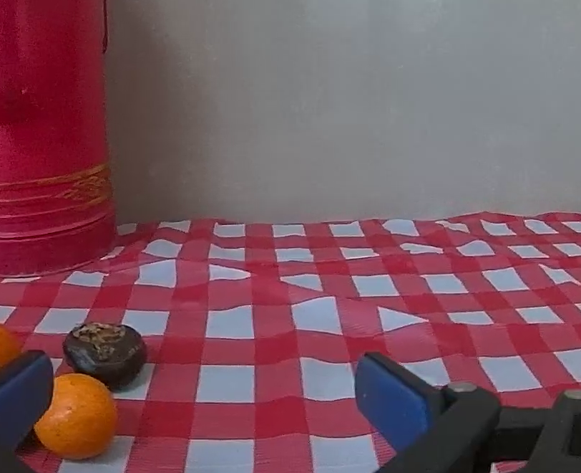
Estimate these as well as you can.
The distance from the camera to pixel (x=567, y=93) exceeds that to pixel (x=14, y=31) by 9.2 in.
Between pixel (x=499, y=65) and pixel (x=64, y=260), the one that comes first in depth is pixel (x=64, y=260).
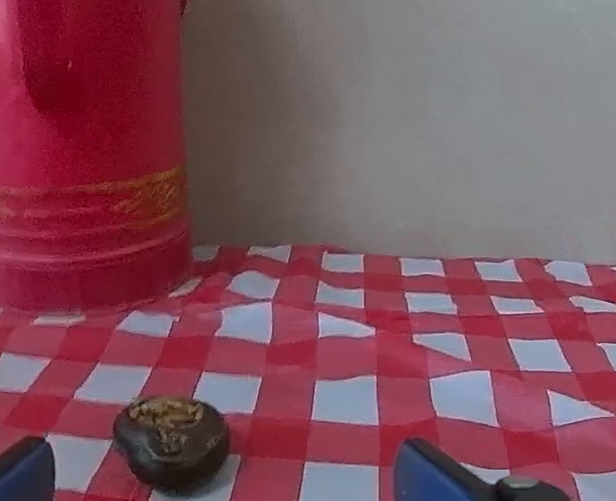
Between pixel (x=400, y=196) and pixel (x=482, y=388), the one that comes first in depth is pixel (x=482, y=388).
